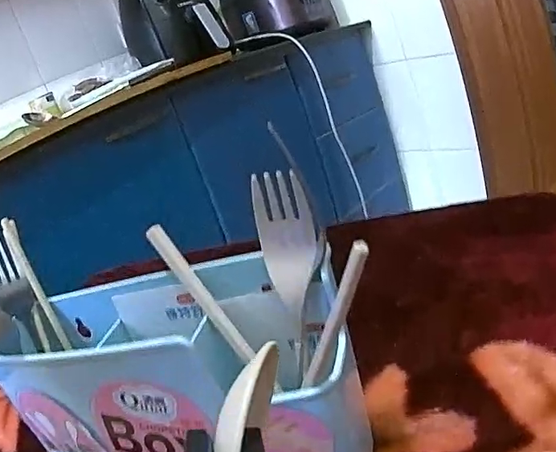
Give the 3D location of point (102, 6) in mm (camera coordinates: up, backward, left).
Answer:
(709, -1366, 514)

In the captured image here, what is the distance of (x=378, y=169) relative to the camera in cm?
150.8

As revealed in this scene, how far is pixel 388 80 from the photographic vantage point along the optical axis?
150.4 centimetres

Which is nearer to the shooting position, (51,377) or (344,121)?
(51,377)

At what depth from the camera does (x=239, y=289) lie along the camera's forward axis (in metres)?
0.238

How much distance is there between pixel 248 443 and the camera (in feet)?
0.352

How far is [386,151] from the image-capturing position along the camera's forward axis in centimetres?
154.5

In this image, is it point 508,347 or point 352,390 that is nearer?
point 352,390

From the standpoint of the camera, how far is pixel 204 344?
0.221 m

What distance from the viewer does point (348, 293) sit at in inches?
6.20

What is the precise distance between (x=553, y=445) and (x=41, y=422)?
27.4 cm

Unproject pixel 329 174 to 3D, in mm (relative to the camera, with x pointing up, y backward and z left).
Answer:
(142, -1336, -141)

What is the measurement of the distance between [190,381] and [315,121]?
1158 millimetres

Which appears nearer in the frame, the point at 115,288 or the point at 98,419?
the point at 98,419

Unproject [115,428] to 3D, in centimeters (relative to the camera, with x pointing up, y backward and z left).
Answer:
(-9.4, -20.9, 7.6)

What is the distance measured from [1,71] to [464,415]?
135.8cm

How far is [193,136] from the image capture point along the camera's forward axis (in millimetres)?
1012

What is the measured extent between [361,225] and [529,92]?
0.960 metres

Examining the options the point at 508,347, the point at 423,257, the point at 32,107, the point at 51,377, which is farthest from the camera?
the point at 32,107

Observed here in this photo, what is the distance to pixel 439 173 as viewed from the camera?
5.065 ft

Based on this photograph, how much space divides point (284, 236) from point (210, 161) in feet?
2.790

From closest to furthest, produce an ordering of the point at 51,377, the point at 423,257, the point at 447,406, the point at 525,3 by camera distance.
the point at 51,377
the point at 447,406
the point at 423,257
the point at 525,3
